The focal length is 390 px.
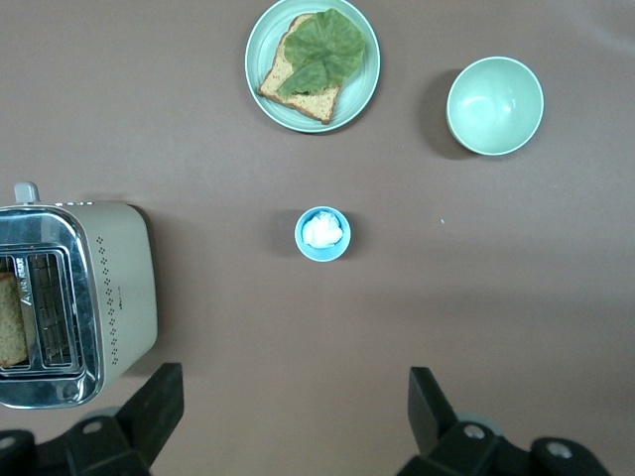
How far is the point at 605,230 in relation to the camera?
1.984 feet

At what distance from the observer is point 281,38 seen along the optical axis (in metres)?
0.572

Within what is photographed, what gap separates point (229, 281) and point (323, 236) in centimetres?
17.6

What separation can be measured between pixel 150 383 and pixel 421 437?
0.095 metres

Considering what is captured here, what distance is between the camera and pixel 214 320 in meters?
0.633

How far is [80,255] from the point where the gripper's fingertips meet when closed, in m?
0.399

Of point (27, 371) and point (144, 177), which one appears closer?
point (27, 371)

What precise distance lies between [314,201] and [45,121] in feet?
1.450

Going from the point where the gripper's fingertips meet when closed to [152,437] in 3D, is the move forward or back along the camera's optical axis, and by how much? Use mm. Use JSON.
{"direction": "back", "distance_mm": 40}

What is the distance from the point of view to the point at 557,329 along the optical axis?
2.047 feet

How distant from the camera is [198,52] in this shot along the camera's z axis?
58.5 centimetres

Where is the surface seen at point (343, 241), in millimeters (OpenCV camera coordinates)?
(34, -1, 574)

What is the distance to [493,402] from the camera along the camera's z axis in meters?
0.639

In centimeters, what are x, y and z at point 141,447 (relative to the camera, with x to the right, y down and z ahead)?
(-5.5, 6.3, 11.7)

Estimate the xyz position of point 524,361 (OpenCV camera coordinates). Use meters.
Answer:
(0.337, 0.197, 0.631)

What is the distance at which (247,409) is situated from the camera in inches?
25.54

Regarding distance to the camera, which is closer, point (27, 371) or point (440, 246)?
point (27, 371)

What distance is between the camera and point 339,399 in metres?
0.644

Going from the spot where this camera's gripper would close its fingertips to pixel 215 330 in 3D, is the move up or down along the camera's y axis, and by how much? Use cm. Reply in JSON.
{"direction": "down", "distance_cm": 8.4}

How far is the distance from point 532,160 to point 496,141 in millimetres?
69

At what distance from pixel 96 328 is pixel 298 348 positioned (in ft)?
0.982

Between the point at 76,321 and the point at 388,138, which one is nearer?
the point at 76,321

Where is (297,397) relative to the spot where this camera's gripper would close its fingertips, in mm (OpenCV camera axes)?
(-29, 198, 480)

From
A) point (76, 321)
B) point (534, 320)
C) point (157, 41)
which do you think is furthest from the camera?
point (534, 320)

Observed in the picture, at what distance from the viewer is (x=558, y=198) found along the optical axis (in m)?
0.601

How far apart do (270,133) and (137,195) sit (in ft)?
0.771

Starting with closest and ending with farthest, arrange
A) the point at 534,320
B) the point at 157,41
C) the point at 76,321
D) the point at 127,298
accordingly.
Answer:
1. the point at 76,321
2. the point at 127,298
3. the point at 157,41
4. the point at 534,320
